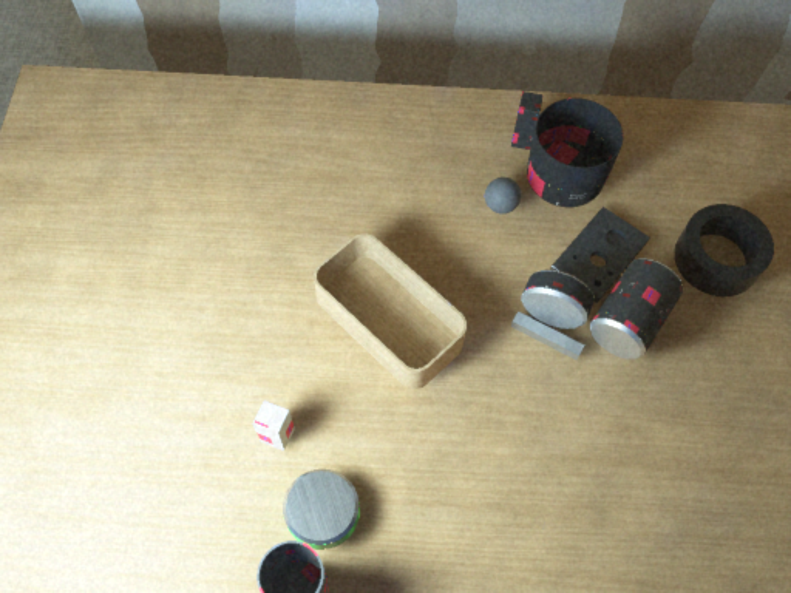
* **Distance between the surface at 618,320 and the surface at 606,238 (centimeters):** 17.0 cm
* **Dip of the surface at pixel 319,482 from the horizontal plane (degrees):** 0 degrees
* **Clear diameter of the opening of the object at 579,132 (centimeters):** 11.1 cm
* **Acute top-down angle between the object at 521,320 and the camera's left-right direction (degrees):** 30 degrees
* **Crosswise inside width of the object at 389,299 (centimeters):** 9.3 cm
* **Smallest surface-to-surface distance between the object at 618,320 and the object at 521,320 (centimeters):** 1.6 cm
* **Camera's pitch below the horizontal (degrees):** 63 degrees
